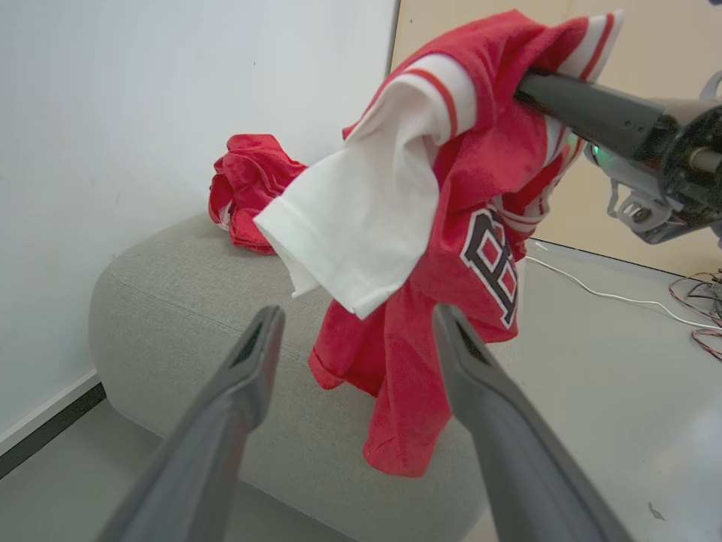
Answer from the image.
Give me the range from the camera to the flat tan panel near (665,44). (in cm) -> 113.8
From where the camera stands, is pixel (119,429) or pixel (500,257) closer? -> pixel (500,257)
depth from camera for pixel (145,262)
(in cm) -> 46.7
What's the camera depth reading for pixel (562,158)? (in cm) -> 19.1
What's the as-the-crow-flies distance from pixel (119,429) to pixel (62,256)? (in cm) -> 31.6
